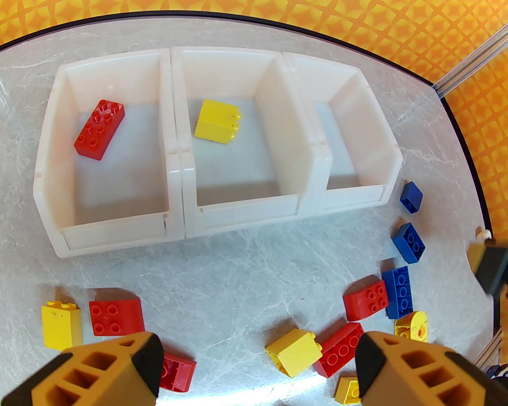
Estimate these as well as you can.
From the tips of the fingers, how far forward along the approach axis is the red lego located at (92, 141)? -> 6.9 inches forward.
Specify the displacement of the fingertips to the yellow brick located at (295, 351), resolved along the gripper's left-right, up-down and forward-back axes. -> Looks like 1.9 inches right, 5.1 inches down and 2.8 inches forward.
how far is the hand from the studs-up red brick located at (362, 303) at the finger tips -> roughly 8.7 inches
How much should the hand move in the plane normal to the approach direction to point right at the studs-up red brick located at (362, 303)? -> To center the studs-up red brick located at (362, 303) on the tool axis, the gripper moves 5.2 inches right and 5.0 inches down.
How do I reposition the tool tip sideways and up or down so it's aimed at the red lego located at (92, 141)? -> The move is 5.8 inches left and 1.8 inches up.
